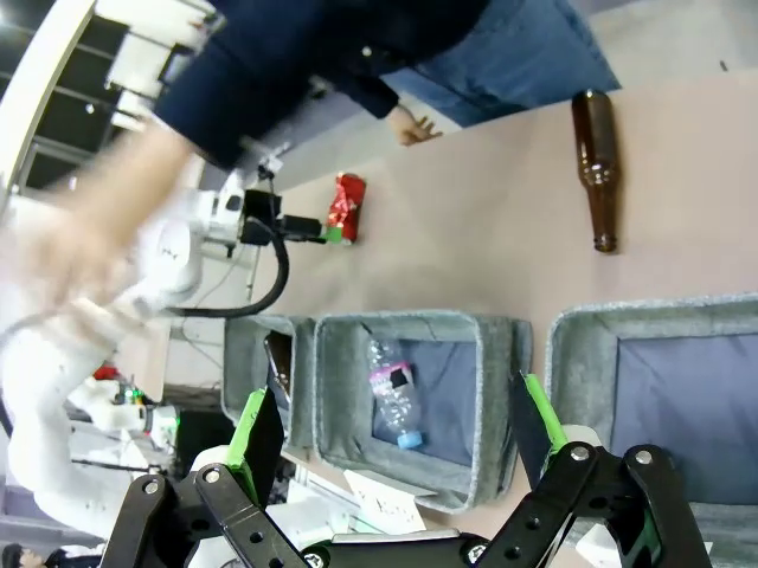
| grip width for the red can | 5.4 centimetres. |
